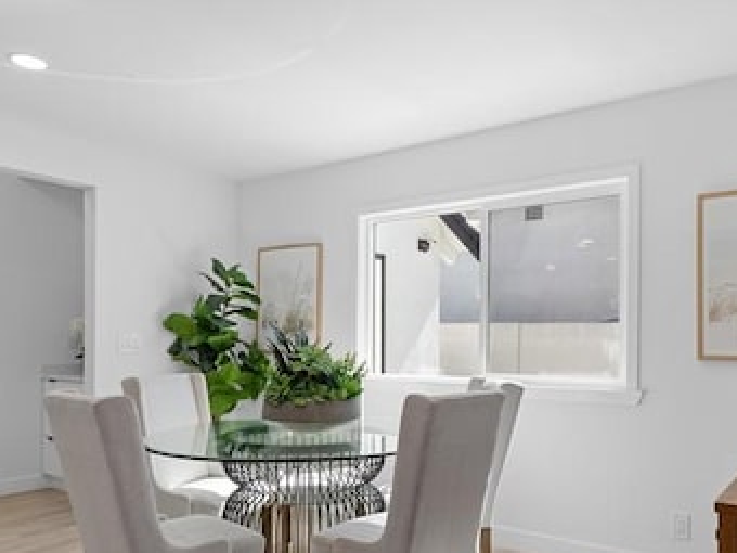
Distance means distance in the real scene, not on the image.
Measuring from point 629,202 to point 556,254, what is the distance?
0.52 meters

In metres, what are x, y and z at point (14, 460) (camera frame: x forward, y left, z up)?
(5.01, 2.66, -1.41)

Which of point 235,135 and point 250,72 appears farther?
point 235,135

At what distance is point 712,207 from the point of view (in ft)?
9.57

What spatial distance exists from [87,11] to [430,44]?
131 cm

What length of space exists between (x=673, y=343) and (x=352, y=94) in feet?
6.51

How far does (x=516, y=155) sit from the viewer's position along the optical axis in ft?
12.1

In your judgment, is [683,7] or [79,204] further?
[79,204]

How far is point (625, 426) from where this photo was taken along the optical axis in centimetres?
310

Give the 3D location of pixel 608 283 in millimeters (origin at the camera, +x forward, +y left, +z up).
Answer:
(3377, -1283, -40)

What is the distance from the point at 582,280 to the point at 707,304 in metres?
0.73

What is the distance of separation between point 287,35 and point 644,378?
2245 millimetres

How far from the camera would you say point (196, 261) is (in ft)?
15.8

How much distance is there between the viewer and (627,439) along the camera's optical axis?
3.08m

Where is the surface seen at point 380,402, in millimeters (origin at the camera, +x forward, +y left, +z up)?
(4181, -89, -830)

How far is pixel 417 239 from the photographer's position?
4263 mm

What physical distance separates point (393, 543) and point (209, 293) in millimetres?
3204

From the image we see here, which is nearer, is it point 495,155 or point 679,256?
point 679,256

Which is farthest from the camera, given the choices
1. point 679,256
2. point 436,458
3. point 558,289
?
point 558,289

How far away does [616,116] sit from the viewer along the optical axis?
130 inches

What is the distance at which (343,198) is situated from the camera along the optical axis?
14.7ft

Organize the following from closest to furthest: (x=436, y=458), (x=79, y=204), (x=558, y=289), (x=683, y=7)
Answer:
(x=436, y=458) → (x=683, y=7) → (x=558, y=289) → (x=79, y=204)

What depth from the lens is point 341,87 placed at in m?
3.26
